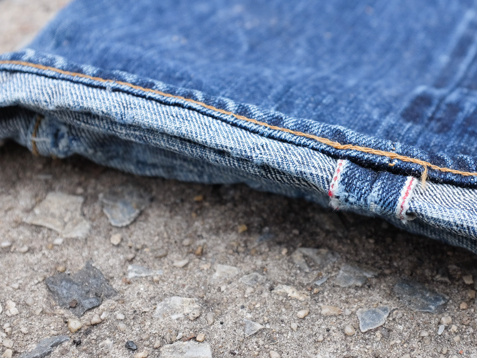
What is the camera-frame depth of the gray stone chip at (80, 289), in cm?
41.0
